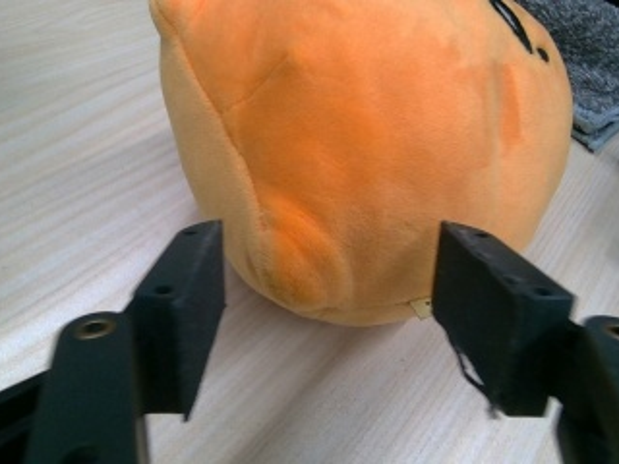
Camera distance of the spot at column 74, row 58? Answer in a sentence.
From the viewpoint of this photo, the spot at column 74, row 58 is 23.2 cm away.
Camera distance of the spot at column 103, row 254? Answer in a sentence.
From the viewpoint of this photo, the spot at column 103, row 254 is 16.6 cm away.
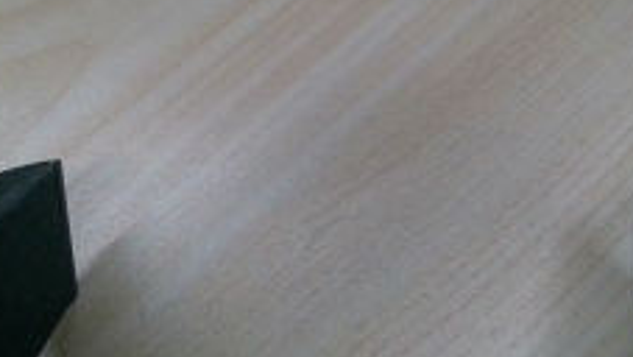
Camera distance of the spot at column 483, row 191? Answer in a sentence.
From the viewpoint of this photo, the spot at column 483, row 191 is 10.7 cm away.
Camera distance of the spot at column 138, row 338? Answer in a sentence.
From the viewpoint of this photo, the spot at column 138, row 338 is 9.6 cm away.
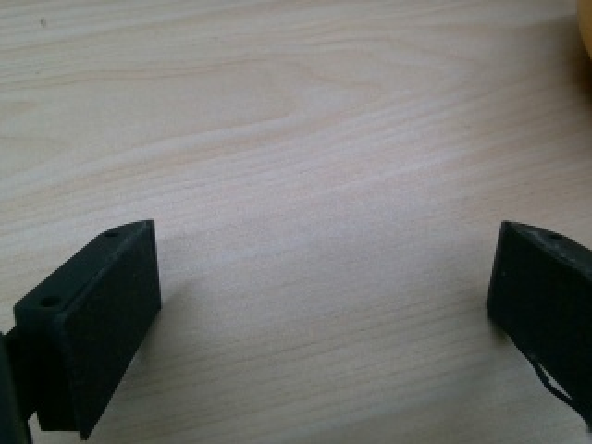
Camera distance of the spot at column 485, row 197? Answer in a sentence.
From the viewpoint of this photo, the spot at column 485, row 197 is 12.2 cm away.
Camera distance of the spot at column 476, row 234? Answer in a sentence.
From the viewpoint of this photo, the spot at column 476, row 234 is 11.6 cm away.
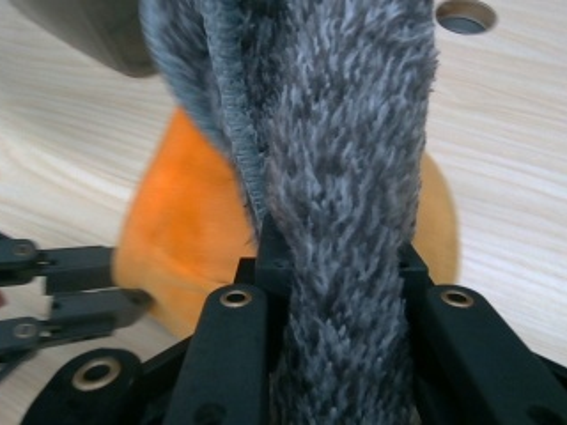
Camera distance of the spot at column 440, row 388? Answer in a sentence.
From the viewpoint of this photo, the spot at column 440, row 388 is 6.6 cm away.
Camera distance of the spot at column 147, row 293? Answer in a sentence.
From the viewpoint of this photo, the spot at column 147, row 293 is 14.7 cm away.
